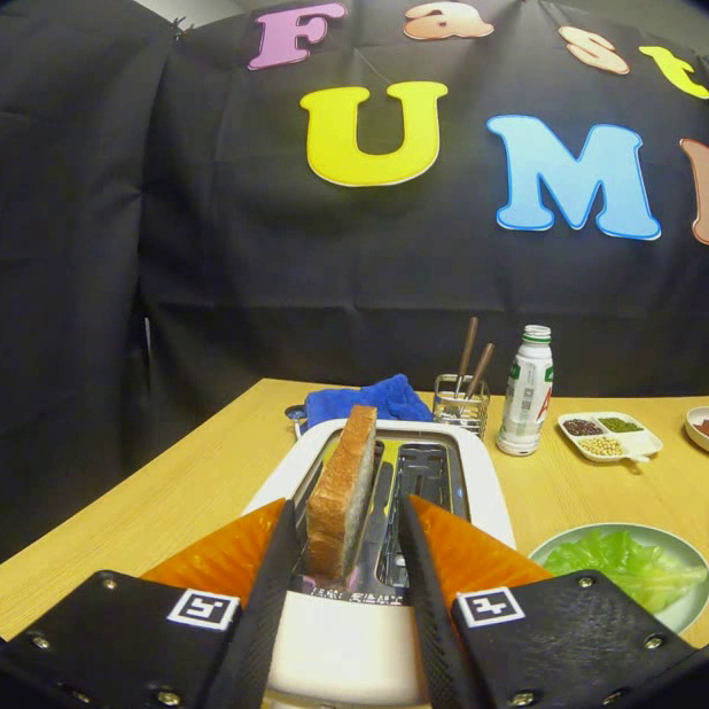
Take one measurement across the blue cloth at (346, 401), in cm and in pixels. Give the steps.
Real span ≈ 16.2 cm
Opposite edges: (304, 404), (417, 397)
Span in the image = √((417 − 304)² + (404 − 397)²) = 113 px
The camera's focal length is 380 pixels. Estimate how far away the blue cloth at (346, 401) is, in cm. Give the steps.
Distance from the camera = focal length × real span / span in the image = 380 × 16.2 / 113 = 54.5 cm
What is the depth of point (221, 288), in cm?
78.2
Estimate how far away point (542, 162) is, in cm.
57.5
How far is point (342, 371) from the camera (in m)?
0.77
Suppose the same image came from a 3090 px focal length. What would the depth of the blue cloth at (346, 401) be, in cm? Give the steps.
Distance from the camera = focal length × real span / span in the image = 3090 × 16.2 / 113 = 443.0 cm
